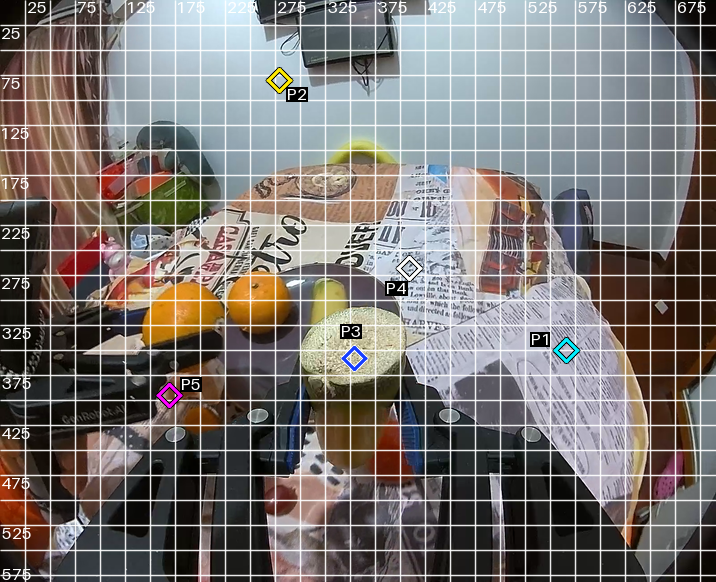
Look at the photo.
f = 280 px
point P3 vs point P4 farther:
Point P4
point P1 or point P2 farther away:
Point P2
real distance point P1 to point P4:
0.212 m
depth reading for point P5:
0.233 m
